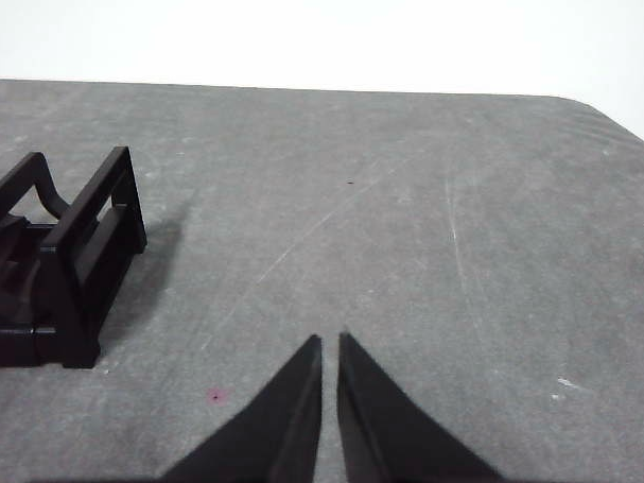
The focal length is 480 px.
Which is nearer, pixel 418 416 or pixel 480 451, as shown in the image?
pixel 418 416

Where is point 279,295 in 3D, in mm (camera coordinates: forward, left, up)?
(320, 28, -36)

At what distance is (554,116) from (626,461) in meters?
0.542

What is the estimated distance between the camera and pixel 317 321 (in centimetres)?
30.1

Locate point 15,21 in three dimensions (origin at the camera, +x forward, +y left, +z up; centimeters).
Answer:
(63.8, 40.8, 29.3)

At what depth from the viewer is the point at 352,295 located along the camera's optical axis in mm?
324

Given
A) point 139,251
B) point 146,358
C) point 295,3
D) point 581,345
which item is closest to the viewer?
point 146,358

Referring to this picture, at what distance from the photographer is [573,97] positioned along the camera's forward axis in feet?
2.388

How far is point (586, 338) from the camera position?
300mm

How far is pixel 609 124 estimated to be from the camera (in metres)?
0.642

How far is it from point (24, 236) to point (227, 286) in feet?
0.468

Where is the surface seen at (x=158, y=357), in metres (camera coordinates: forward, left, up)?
(0.272, 0.092, -0.065)

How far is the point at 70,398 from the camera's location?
24.7cm

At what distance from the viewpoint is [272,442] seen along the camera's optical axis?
7.5cm

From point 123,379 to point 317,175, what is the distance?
10.78 inches

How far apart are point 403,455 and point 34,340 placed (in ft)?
0.810

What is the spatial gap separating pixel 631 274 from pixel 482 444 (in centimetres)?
21.1

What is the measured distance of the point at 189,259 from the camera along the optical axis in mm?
348

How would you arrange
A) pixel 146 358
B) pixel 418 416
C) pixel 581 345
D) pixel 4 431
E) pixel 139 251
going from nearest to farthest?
1. pixel 418 416
2. pixel 4 431
3. pixel 146 358
4. pixel 581 345
5. pixel 139 251

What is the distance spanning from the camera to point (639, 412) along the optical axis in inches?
10.01

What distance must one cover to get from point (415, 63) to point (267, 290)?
501mm

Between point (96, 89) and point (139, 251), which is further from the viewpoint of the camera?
point (96, 89)
